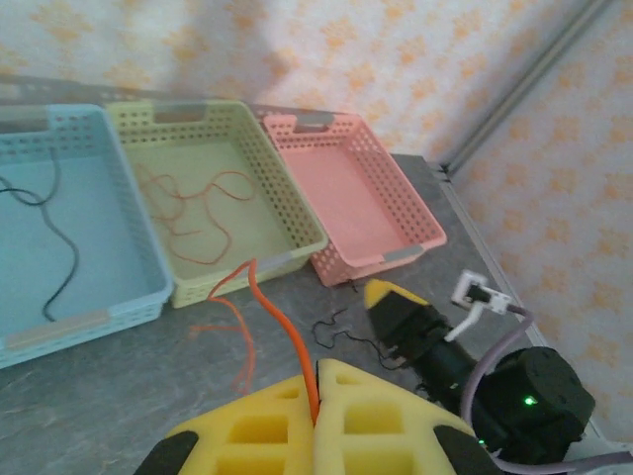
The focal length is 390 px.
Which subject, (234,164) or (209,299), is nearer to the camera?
(209,299)

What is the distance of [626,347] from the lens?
0.636 metres

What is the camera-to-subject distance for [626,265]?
2.076 feet

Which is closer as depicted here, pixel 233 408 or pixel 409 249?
pixel 233 408

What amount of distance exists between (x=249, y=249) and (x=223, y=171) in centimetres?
14.9

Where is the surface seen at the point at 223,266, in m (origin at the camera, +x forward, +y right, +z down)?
(0.529, -0.120, 0.038)

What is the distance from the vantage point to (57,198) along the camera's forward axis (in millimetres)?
495

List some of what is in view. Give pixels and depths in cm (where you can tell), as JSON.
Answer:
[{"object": "blue basket", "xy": [109, 315], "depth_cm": 36.1}, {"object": "thin black cable", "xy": [348, 333]}, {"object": "red-orange cable", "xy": [280, 317]}]

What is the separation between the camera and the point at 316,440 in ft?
0.200

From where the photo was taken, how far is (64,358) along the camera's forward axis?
1.318ft

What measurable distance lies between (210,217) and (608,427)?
0.753m

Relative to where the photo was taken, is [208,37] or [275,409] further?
[208,37]

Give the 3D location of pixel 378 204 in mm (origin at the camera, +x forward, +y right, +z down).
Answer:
(719, 123, -63)

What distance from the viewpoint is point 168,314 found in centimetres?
46.8

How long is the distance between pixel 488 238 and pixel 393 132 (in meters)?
0.321

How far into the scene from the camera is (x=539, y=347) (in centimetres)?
34.7

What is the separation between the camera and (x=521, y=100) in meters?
0.776

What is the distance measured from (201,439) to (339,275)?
48.5cm
